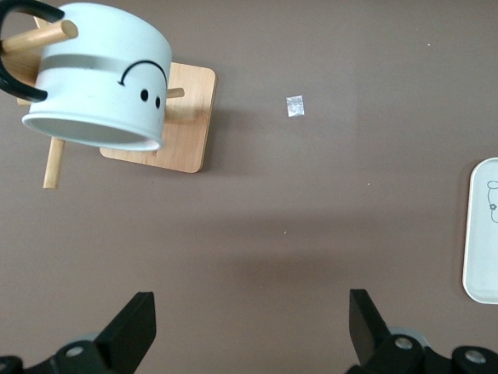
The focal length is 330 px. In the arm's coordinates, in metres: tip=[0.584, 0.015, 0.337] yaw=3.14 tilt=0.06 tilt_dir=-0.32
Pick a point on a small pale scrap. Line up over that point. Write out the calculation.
Small pale scrap: at (295, 109)
Where the gripper would land: (282, 198)
Error right in the image ≈ 0.023 m
Error up in the image ≈ 0.135 m
Image right, in the arm's axes = (cos(yaw), sin(yaw)) = (cos(3.14), sin(3.14)) = (-1.000, 0.002)
Image up, in the arm's axes = (-sin(yaw), cos(yaw)) = (-0.002, -1.000)
Move = error right × image right + error up × image up = 0.023 × (-1.000, 0.002) + 0.135 × (-0.002, -1.000) = (-0.023, -0.135) m
Goal = tip + move = (0.584, 0.015) + (-0.023, -0.135) = (0.561, -0.120) m
Length of the move = √((-0.023)² + (-0.135)²) = 0.137 m
Lined up before the move (within 0.02 m)? 0.137 ≥ 0.02, so no
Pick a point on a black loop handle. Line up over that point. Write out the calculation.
Black loop handle: at (21, 93)
Where the gripper would land: (282, 198)
Error right in the image ≈ -0.148 m
Error up in the image ≈ 0.113 m
Image right, in the arm's axes = (cos(yaw), sin(yaw)) = (cos(3.14), sin(3.14)) = (-1.000, 0.002)
Image up, in the arm's axes = (-sin(yaw), cos(yaw)) = (-0.002, -1.000)
Move = error right × image right + error up × image up = -0.148 × (-1.000, 0.002) + 0.113 × (-0.002, -1.000) = (0.148, -0.113) m
Goal = tip + move = (0.584, 0.015) + (0.148, -0.113) = (0.732, -0.098) m
Length of the move = √(0.148² + (-0.113)²) = 0.186 m
Lined up before the move (within 0.02 m)? 0.186 ≥ 0.02, so no
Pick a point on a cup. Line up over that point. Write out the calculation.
Cup: at (99, 93)
Where the gripper would land: (282, 198)
Error right in the image ≈ -0.106 m
Error up in the image ≈ 0.114 m
Image right, in the arm's axes = (cos(yaw), sin(yaw)) = (cos(3.14), sin(3.14)) = (-1.000, 0.002)
Image up, in the arm's axes = (-sin(yaw), cos(yaw)) = (-0.002, -1.000)
Move = error right × image right + error up × image up = -0.106 × (-1.000, 0.002) + 0.114 × (-0.002, -1.000) = (0.106, -0.114) m
Goal = tip + move = (0.584, 0.015) + (0.106, -0.114) = (0.690, -0.099) m
Length of the move = √(0.106² + (-0.114)²) = 0.156 m
Lined up before the move (within 0.02 m)? 0.156 ≥ 0.02, so no
